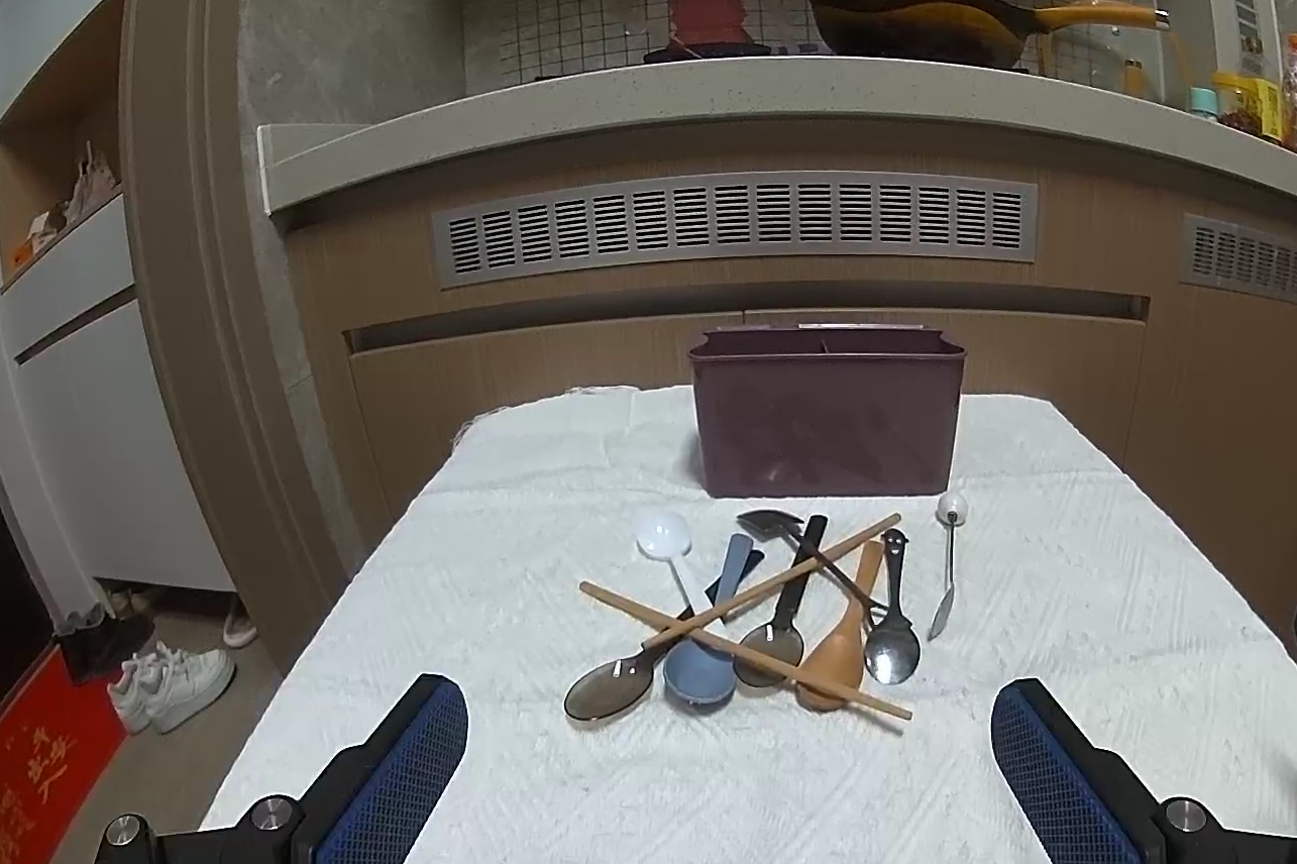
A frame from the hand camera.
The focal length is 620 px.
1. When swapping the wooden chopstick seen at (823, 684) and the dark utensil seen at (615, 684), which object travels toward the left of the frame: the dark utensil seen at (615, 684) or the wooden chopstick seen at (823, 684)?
The wooden chopstick.
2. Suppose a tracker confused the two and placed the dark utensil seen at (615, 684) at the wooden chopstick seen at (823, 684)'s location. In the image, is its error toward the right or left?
Right.
